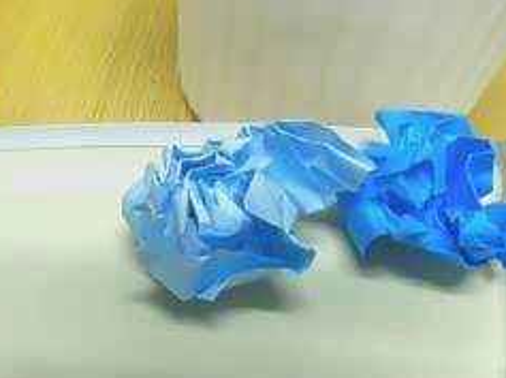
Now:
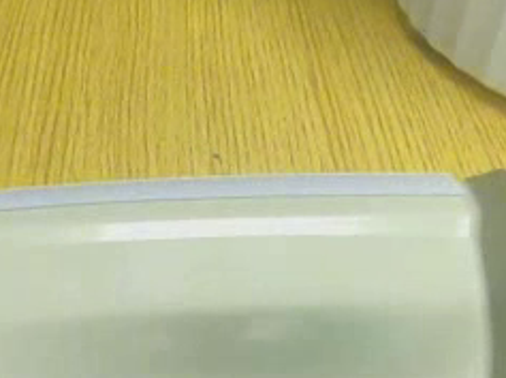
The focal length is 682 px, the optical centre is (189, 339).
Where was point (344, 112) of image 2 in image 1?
hidden
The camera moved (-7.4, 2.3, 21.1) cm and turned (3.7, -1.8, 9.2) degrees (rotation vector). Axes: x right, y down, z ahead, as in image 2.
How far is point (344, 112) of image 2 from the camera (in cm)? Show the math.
In image 1: hidden, so can't triangulate
Estimated depth ≈ 23.6 cm
